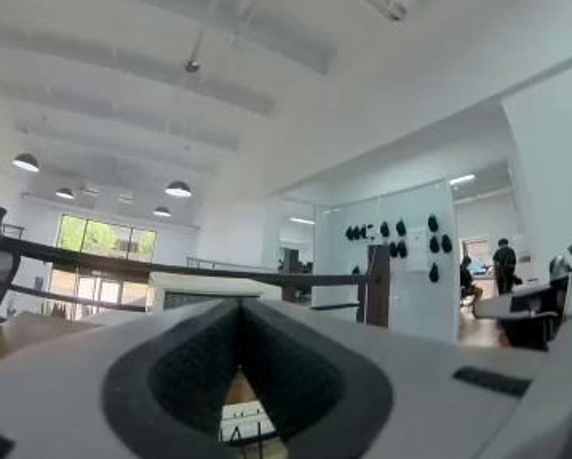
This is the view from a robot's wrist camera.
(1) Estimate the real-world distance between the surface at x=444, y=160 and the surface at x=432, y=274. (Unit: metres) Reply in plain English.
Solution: Around 1.69 meters, point to point.
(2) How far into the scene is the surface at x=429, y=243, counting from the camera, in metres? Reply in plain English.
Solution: Approximately 3.65 meters.
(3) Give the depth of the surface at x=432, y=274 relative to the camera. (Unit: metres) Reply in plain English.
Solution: Around 3.56 meters.
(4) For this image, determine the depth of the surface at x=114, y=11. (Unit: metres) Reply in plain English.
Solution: Maybe 1.63 meters.
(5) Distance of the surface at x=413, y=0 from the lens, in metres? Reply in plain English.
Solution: Roughly 1.62 meters.
